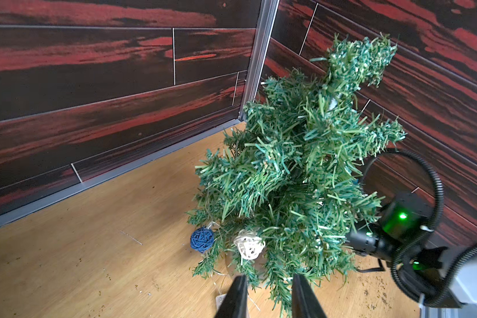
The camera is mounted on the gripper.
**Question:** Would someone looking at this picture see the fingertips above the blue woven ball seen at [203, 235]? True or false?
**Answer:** false

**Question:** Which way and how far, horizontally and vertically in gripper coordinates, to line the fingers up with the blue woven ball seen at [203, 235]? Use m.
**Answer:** left: 0.083, down: 0.093

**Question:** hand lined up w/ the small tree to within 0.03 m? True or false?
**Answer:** true

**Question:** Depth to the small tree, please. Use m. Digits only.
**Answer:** 0.195

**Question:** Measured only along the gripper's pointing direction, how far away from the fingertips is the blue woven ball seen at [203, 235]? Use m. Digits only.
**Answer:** 0.131

